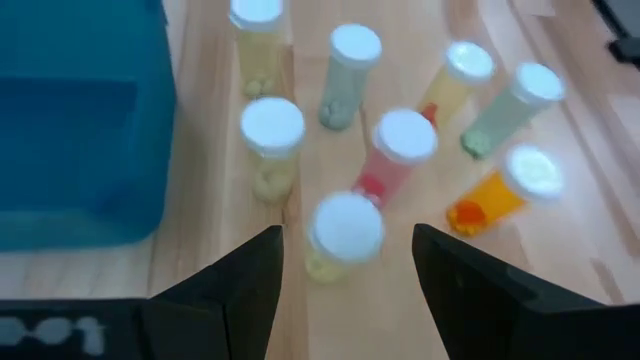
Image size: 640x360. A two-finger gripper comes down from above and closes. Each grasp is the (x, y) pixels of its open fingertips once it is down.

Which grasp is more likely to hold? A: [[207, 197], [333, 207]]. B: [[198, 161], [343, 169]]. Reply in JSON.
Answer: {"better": "B", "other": "slips"}

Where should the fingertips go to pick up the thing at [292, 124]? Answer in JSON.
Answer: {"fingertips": [[224, 157], [320, 160]]}

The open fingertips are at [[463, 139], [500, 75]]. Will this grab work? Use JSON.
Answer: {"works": false, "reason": "blocked"}

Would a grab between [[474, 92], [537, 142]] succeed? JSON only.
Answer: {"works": true}

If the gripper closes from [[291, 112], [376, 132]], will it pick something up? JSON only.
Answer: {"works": false, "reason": "misses"}

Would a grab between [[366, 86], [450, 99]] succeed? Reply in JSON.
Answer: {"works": false, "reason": "finger_hits_object"}

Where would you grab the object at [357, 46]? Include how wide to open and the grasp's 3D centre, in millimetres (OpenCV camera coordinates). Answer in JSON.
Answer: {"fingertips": [[305, 73], [383, 96]], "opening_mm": 49, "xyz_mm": [13, -59, 195]}

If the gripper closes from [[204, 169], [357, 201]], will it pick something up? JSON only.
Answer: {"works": false, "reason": "slips"}

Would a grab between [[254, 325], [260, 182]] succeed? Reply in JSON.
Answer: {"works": false, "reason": "misses"}

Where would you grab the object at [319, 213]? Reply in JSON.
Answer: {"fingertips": [[290, 218], [381, 280]]}

